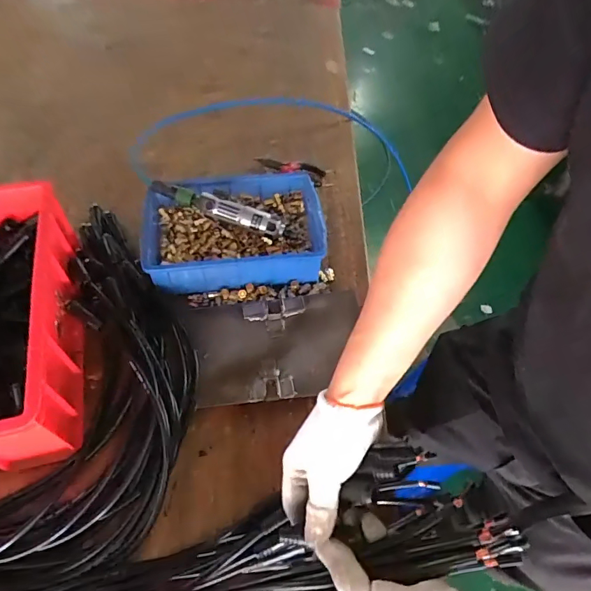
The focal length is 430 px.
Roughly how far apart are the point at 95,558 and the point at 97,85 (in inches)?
53.30

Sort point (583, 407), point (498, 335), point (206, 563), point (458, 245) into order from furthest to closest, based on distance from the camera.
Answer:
1. point (498, 335)
2. point (206, 563)
3. point (458, 245)
4. point (583, 407)

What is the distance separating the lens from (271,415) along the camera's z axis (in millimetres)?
613

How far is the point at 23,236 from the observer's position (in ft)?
2.193

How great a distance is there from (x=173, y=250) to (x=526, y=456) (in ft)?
1.992

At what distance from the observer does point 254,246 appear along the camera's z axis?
0.767 meters

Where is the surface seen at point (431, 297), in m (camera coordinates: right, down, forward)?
(0.127, 0.002, 0.405)

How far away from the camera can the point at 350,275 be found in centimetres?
77.3

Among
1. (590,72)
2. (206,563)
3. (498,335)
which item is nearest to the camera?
(590,72)

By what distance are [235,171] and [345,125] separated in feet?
0.912

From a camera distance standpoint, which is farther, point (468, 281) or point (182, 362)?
point (182, 362)

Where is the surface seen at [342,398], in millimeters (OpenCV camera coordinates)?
(44, 98, 405)

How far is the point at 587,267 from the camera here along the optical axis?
0.970ft

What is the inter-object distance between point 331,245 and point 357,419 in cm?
45.3

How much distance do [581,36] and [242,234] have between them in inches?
22.70

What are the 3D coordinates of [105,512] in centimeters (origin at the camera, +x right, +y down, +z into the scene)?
(-23.8, 27.2, 52.8)

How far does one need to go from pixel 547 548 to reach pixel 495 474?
0.323 feet

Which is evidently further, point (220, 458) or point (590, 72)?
point (220, 458)

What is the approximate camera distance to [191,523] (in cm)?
53.4

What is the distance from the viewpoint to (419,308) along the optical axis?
405mm

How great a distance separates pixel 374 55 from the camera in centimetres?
236.4

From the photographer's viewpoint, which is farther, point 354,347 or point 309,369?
point 309,369

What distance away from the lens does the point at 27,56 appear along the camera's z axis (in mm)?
1267
